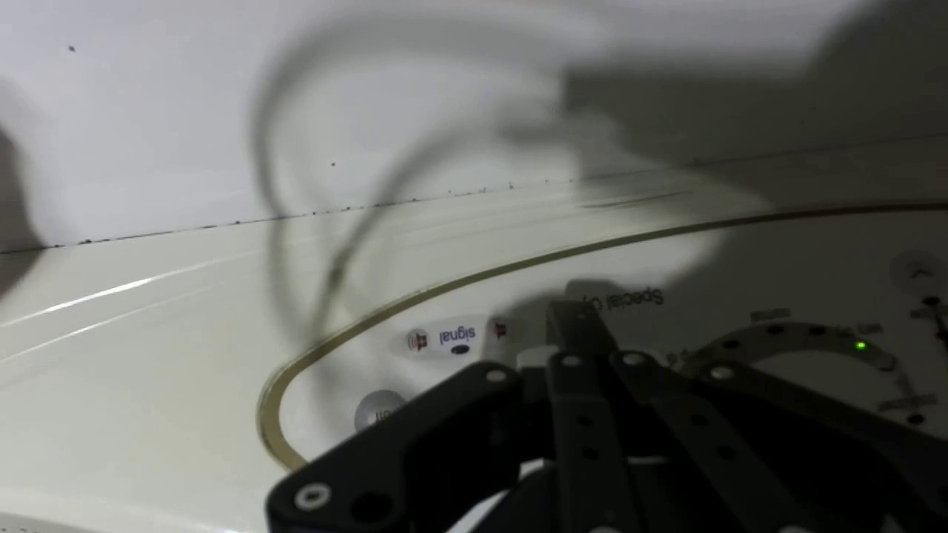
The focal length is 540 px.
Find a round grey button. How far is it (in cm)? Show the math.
Location: (376, 400)
Edge pixels: (354, 417), (397, 394)
Span in pixels = sqrt((397 - 354)^2 + (417 - 394)^2) = 49 px
Actual span ≈ 1.6 cm
Depth = focal length * actual span / span in pixels = 540 * 1.6 / 49 = 17.6 cm
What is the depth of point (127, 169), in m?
0.185
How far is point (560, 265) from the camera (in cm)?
20.1
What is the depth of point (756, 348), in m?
0.191
